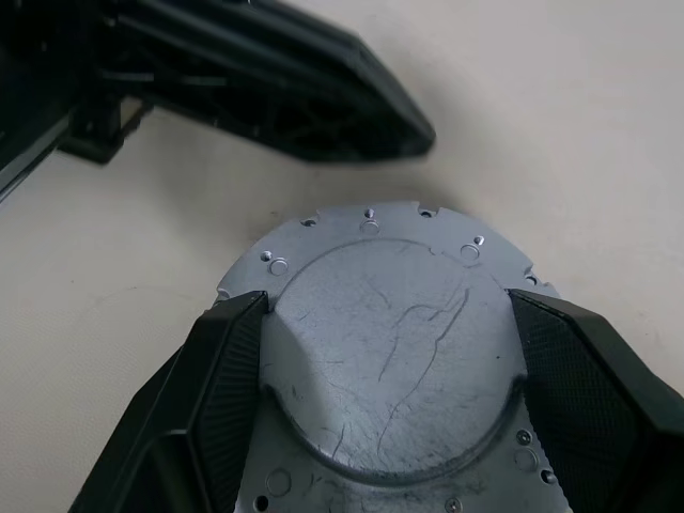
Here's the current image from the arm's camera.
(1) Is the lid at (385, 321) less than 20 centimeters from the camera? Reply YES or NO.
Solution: YES
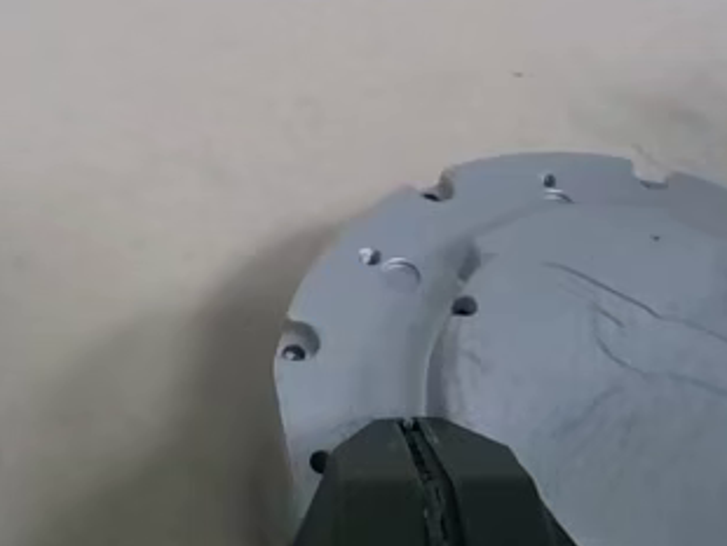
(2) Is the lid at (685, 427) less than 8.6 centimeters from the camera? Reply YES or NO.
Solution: NO
